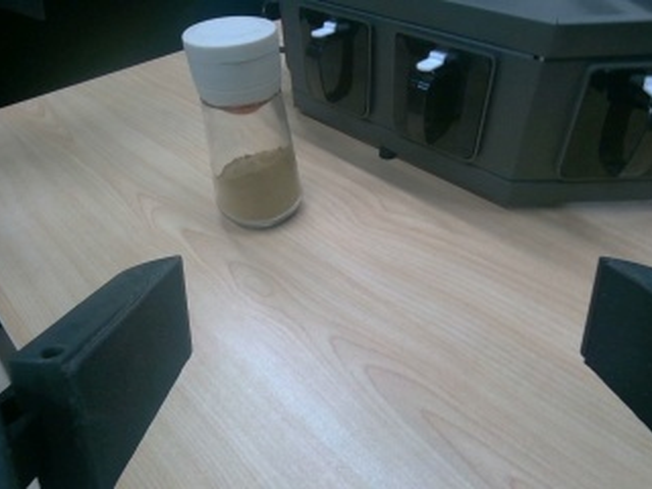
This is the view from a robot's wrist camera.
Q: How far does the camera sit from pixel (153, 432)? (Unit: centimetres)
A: It's about 22.3 centimetres away.
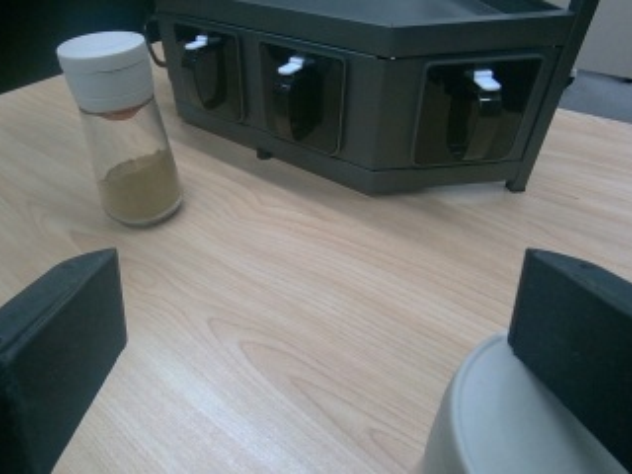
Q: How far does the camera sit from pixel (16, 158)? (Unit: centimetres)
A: It's about 41.9 centimetres away.
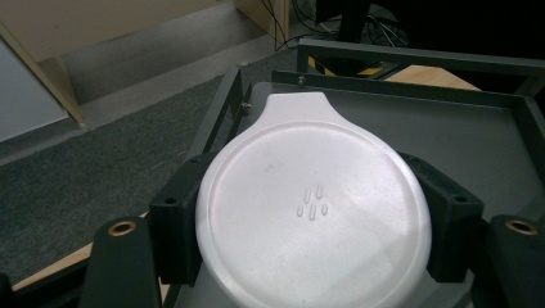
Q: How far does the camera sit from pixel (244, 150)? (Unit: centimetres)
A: It's about 7.5 centimetres away.
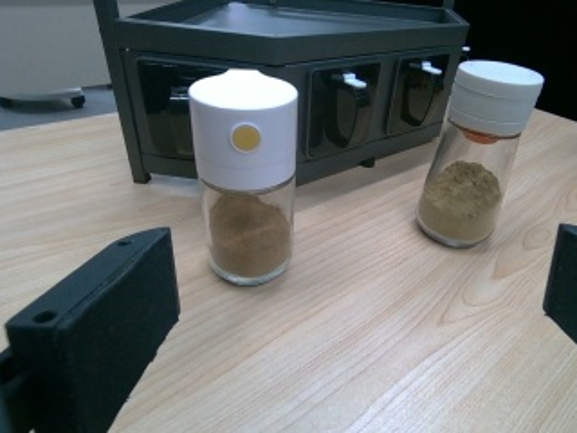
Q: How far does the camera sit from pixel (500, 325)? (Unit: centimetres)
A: It's about 24.4 centimetres away.
